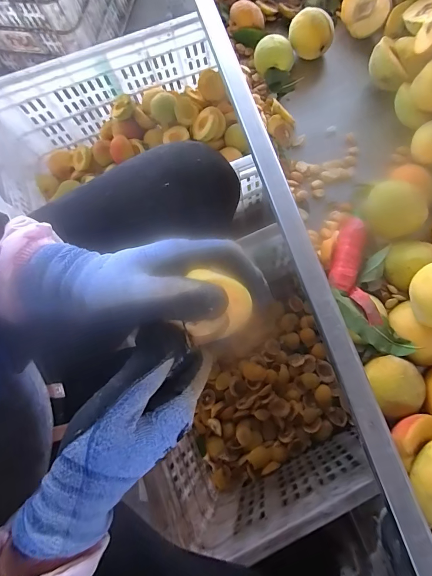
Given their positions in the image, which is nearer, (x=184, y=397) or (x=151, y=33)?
(x=184, y=397)

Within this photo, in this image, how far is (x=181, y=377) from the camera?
0.806 feet

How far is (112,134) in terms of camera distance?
0.772 m

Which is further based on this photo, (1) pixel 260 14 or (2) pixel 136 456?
(1) pixel 260 14

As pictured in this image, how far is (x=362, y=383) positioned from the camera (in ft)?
0.933

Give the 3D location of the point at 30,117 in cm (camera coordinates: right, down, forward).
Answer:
(-38.8, -36.4, 74.4)

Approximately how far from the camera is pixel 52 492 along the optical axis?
23.5cm

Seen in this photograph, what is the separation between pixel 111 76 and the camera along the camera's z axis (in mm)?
712

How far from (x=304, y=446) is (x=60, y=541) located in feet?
1.739

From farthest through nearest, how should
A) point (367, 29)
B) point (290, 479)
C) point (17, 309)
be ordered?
point (290, 479) → point (367, 29) → point (17, 309)

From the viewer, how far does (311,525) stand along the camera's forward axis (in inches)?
16.94

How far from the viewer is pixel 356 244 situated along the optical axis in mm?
334

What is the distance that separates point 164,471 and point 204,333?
1.114 ft

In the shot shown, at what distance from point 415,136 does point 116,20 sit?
3.404 feet

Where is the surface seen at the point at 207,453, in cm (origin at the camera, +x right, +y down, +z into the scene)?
(-1.1, 30.7, 70.1)

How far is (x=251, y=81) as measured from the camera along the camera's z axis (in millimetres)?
419

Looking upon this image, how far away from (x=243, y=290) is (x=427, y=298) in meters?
0.166

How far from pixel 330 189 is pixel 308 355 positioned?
0.428 metres

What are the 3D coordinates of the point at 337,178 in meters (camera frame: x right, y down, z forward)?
(0.142, -0.128, 0.381)

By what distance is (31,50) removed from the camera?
36.91 inches

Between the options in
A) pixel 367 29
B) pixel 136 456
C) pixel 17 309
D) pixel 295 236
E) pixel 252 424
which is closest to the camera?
pixel 136 456

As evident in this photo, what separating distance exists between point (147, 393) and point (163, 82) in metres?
0.762

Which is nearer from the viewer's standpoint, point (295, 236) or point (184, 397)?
point (184, 397)
